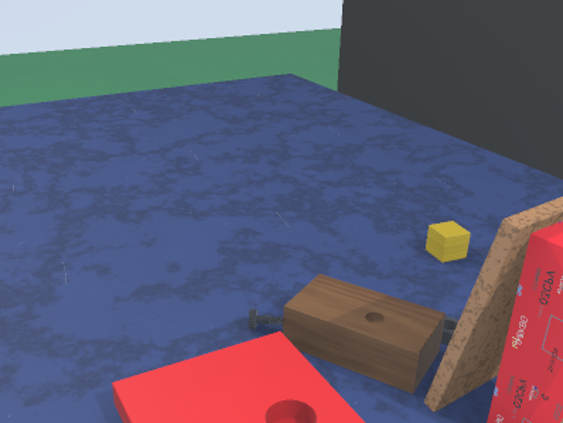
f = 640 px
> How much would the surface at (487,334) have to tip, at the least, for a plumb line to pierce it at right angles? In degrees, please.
Approximately 78°.
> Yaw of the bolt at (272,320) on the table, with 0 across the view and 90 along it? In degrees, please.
Approximately 3°.
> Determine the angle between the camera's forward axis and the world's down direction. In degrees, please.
Approximately 65°.
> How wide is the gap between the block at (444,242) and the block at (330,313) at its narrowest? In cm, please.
Approximately 12.2 cm.
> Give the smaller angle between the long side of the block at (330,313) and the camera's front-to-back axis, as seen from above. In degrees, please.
Approximately 60°.
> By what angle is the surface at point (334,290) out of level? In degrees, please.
Approximately 0°.
